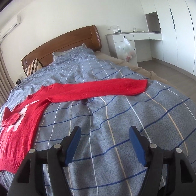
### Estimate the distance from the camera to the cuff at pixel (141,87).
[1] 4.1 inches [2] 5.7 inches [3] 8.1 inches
3

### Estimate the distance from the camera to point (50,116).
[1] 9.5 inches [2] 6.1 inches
1

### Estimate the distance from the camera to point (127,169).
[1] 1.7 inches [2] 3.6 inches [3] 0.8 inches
2

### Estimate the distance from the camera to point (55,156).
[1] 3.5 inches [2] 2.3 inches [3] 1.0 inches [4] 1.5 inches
2

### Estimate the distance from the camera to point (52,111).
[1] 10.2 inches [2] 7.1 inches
1

